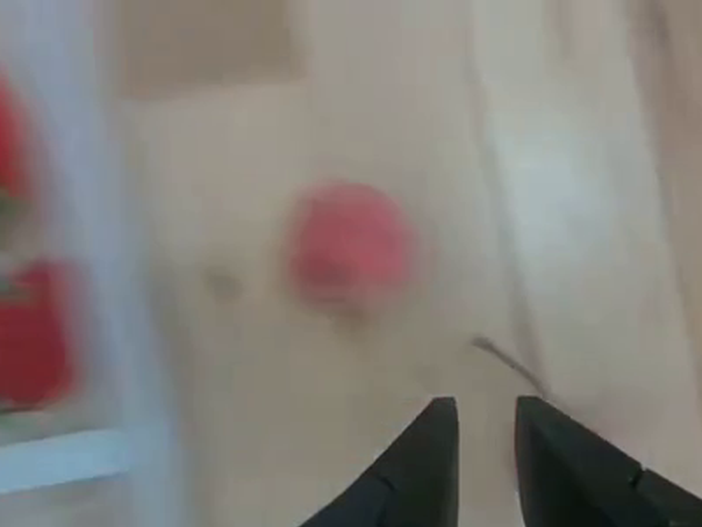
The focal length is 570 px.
In the tool frame, the small red fruit is offset from the fingertips by 3.0 centimetres left, 2.5 centimetres up and 3.3 centimetres forward.
In the tool frame, the tub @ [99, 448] is offset from the fingertips by 9.5 centimetres left, 2.5 centimetres down and 2.7 centimetres forward.
